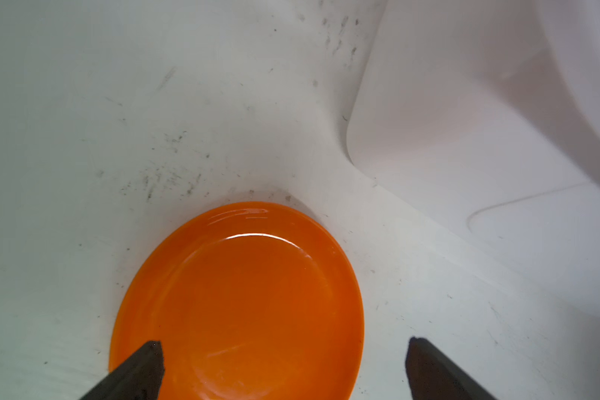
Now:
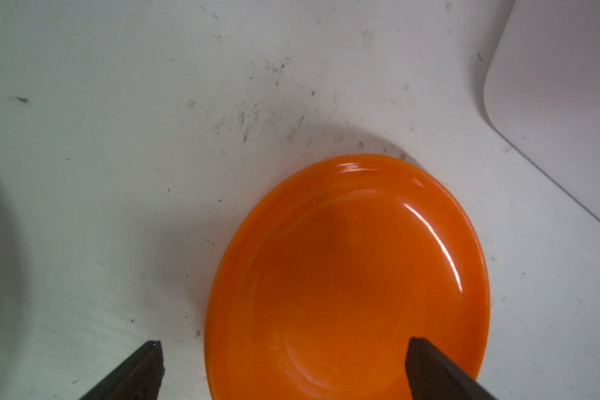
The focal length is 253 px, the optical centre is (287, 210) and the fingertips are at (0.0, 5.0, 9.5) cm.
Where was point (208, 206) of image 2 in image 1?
[117, 255]
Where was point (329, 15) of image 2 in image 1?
[218, 97]
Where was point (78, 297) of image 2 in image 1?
out of view
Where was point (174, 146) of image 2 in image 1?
[84, 208]
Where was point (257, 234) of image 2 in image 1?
[159, 273]
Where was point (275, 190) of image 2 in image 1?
[174, 236]
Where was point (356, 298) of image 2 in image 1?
[254, 317]
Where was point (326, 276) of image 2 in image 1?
[226, 302]
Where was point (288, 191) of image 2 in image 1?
[185, 236]
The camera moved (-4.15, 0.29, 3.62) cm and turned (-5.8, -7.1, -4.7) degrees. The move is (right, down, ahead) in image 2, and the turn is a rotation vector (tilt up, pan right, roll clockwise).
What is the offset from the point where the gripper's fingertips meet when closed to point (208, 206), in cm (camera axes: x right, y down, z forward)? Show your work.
In image 1: (117, 255)
Lens distortion: small
Without the rotation = (117, 255) rotated by (5.8, 7.1, 4.7) degrees = (159, 215)
Parallax in x = 159 - 208 = -49 px
Pixels from centre = 159 - 287 = -128 px
Depth = (focal length * move right - pixels from centre * move ahead) / parallax = (253 * (-4.15) - (-128) * 3.62) / (-49) = (-1049.95 - (-463.36)) / (-49) = -586.59 / (-49) = 12.0 cm
Right of the camera = (x - centre x) * depth / focal length = (208 - 287) * 12.0 / 253 = -3.7 cm
Down from the camera = (y - centre y) * depth / focal length = (206 - 210) * 12.0 / 253 = -0.2 cm
From the fingertips = (right, down, depth) - fingertips = (-3.7, -0.2, 12.0) - (0.0, 5.0, 9.5) = (-3.7, -5.2, 2.5) cm
Between the fingers? no
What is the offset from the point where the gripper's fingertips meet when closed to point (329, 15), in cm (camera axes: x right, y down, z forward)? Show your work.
In image 1: (218, 97)
Lens distortion: small
Without the rotation = (218, 97) rotated by (5.8, 7.1, 4.7) degrees = (259, 64)
Parallax in x = 259 - 329 = -70 px
Pixels from centre = 259 - 287 = -28 px
Depth = (focal length * move right - pixels from centre * move ahead) / parallax = (253 * (-4.15) - (-28) * 3.62) / (-70) = (-1049.95 - (-101.36)) / (-70) = -948.59 / (-70) = 13.6 cm
Right of the camera: about 2.2 cm
Down from the camera: about -9.8 cm
From the fingertips = (right, down, depth) - fingertips = (2.2, -9.8, 13.6) - (0.0, 5.0, 9.5) = (2.2, -14.8, 4.1) cm
Between the fingers? no
